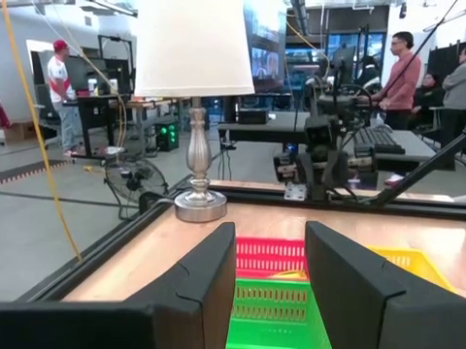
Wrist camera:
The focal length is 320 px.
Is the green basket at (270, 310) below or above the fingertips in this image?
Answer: The green basket at (270, 310) appears below the fingertips in the image.
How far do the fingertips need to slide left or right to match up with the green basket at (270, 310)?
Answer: The lateral offset of the green basket at (270, 310) from the gripper fingertips is 31 millimeters to the right.
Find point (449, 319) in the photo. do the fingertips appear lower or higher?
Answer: In the photo, the fingertips appear higher than point (449, 319).
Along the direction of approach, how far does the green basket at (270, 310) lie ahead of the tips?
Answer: The fingertips would draw even with the green basket at (270, 310) after a forward move of 224 millimeters.
